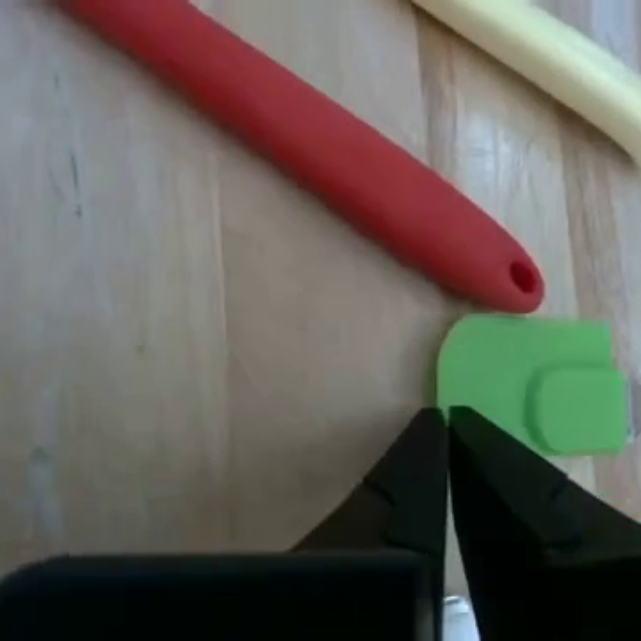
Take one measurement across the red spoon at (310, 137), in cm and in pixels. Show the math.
Actual span: about 1.3 cm
Endpoints: (285, 172), (336, 103)
Span in the image = sqrt((336 - 285)^2 + (172 - 103)^2) = 86 px
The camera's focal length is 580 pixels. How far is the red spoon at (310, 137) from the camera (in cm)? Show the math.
Depth = focal length * actual span / span in the image = 580 * 1.3 / 86 = 8.8 cm
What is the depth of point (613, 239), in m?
0.142
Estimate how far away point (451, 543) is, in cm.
10.0
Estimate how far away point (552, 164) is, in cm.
13.0
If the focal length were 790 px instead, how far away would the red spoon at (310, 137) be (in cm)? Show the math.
Depth = focal length * actual span / span in the image = 790 * 1.3 / 86 = 11.9 cm
